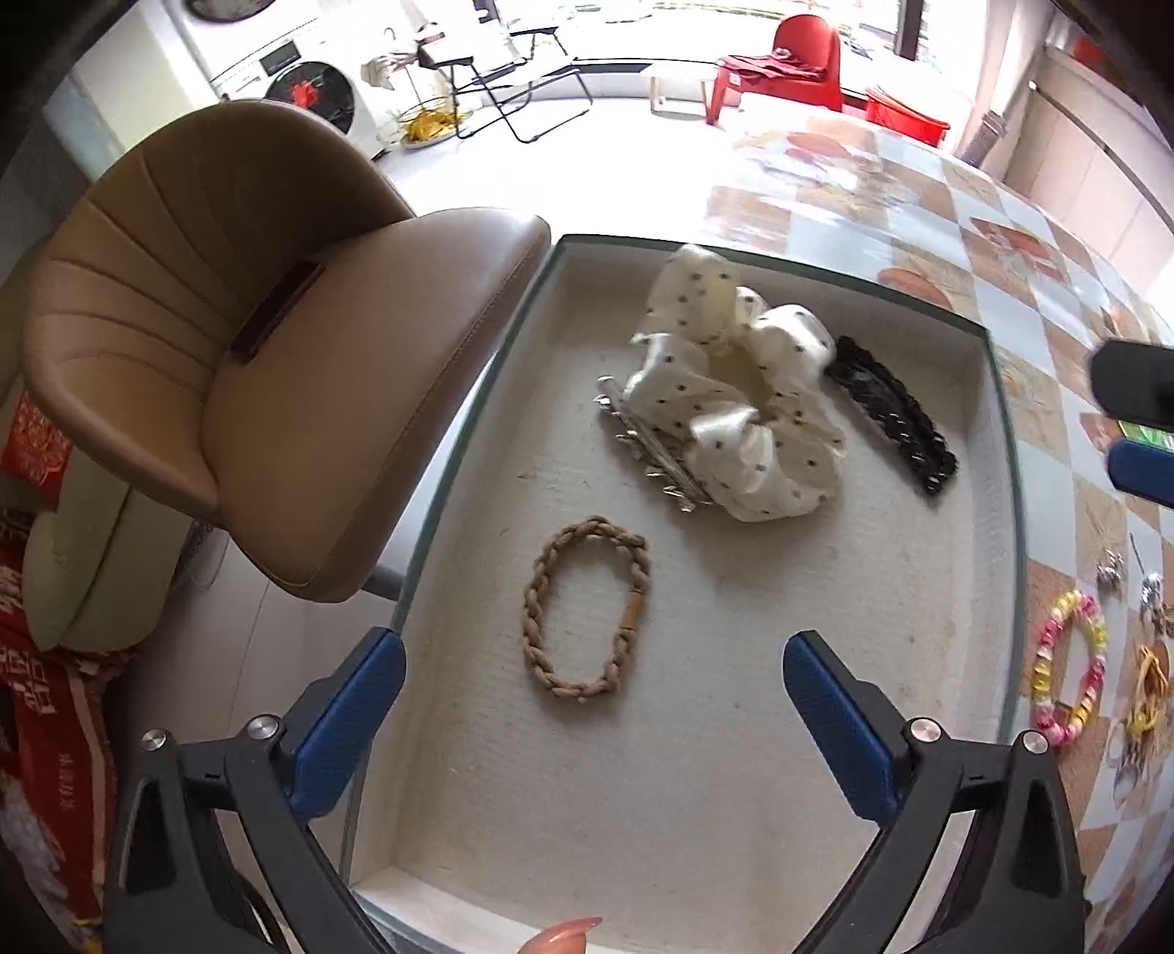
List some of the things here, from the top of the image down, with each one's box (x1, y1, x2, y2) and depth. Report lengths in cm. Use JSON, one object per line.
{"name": "shallow white box", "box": [343, 236, 1023, 954], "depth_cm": 12.7}
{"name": "white polka dot scrunchie", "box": [624, 245, 844, 522], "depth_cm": 15.0}
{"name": "black hair clip", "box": [825, 336, 958, 496], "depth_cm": 16.0}
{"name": "silver hair clip", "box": [594, 376, 712, 512], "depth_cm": 16.5}

